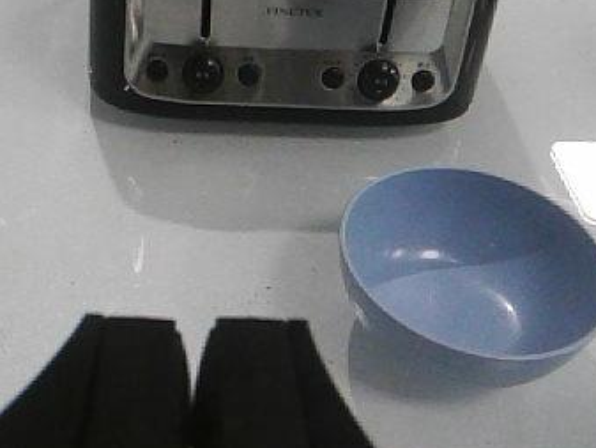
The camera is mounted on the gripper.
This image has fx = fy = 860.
For point (36, 259) versus point (234, 73), the deeper object is point (234, 73).
Looking through the camera, point (404, 23) is about 22.1 in away.
Point (234, 73) and point (425, 62) are 5.0 in apart.
The depth of point (503, 73) is 27.5 in.
For point (425, 62) versus point (580, 417), closer to the camera is point (580, 417).
In this image, the depth of point (34, 160) is roughly 22.0 in.
